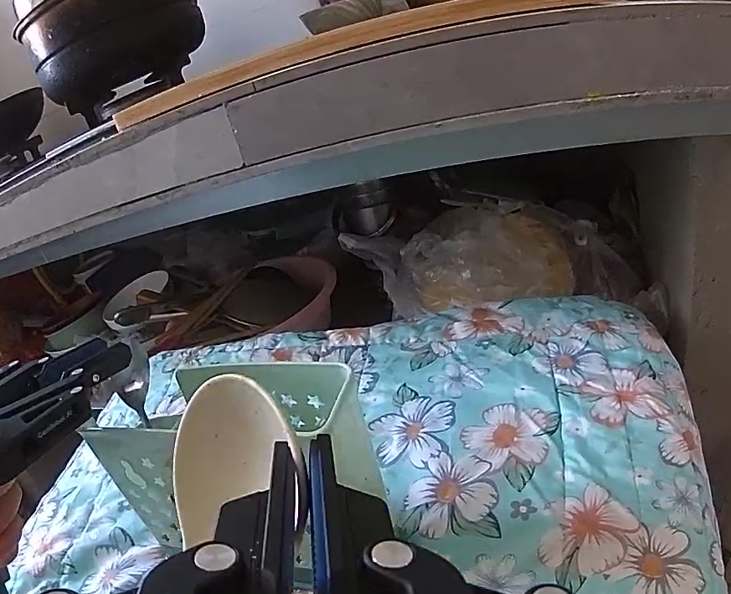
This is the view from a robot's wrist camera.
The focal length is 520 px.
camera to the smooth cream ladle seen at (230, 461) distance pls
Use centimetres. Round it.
15
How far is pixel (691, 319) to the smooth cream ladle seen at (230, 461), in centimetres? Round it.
48
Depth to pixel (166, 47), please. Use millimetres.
626
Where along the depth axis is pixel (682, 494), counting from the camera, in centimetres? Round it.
28
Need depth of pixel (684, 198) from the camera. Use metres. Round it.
0.41
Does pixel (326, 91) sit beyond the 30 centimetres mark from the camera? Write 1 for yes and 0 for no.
1
